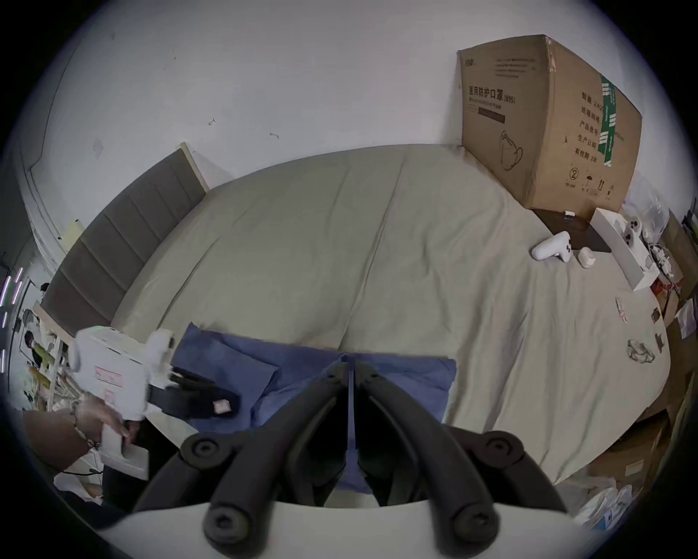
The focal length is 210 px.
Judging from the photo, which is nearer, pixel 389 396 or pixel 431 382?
pixel 389 396

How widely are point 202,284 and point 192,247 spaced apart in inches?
10.24

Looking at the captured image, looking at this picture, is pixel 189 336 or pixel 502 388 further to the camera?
pixel 189 336

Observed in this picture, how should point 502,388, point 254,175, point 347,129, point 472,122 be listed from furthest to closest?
point 254,175
point 347,129
point 472,122
point 502,388

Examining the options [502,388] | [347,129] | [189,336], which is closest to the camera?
[502,388]

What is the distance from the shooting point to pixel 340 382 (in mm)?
88

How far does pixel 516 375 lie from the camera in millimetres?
195

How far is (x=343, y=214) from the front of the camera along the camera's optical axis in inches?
19.20

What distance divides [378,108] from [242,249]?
0.839 metres

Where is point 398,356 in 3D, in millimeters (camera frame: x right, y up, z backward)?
(66, -101, -253)

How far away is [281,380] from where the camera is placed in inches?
9.75

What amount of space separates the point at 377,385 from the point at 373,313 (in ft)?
0.735

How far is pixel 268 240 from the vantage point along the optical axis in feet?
1.578

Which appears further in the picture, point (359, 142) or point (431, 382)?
point (359, 142)

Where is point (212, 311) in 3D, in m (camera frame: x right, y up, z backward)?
(-0.284, -0.066, -0.368)

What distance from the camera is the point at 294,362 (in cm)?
26.5

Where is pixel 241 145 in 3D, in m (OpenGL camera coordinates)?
(-0.587, 0.733, -0.875)

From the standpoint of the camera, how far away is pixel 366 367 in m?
0.101

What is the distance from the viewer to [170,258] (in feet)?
1.907

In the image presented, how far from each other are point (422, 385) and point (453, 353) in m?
0.064

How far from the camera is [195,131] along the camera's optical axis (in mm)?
762

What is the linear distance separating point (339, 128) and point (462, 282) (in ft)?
2.987

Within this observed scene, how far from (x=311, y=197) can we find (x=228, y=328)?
1.424ft
